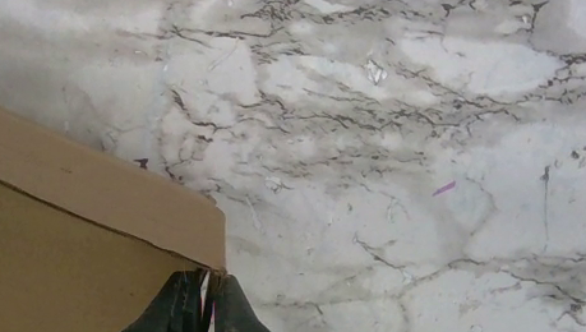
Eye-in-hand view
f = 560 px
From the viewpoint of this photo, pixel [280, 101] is 26.0 cm away.
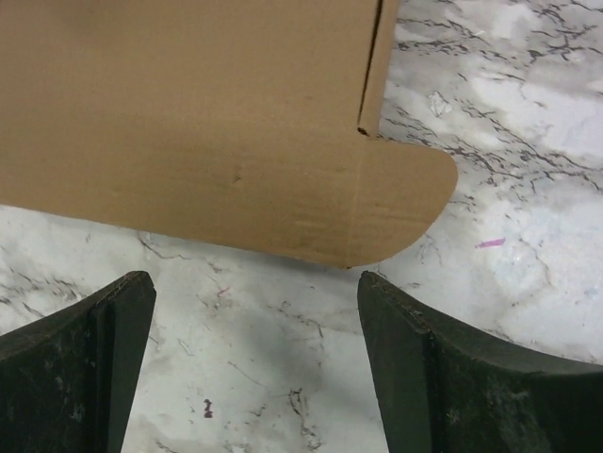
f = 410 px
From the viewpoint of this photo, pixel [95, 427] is 9.6 cm away.
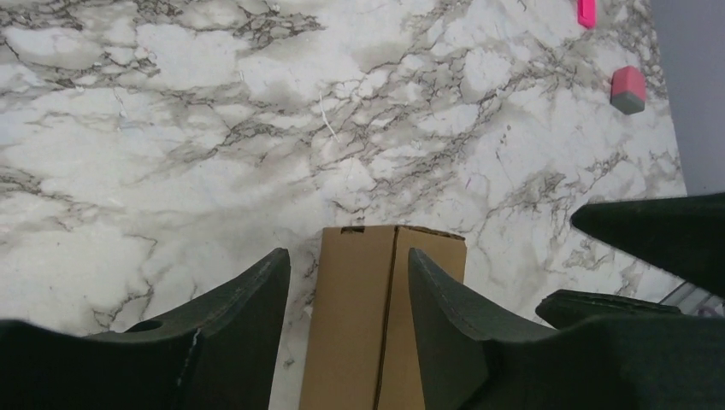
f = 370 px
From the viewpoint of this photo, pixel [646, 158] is 51.0 cm away.
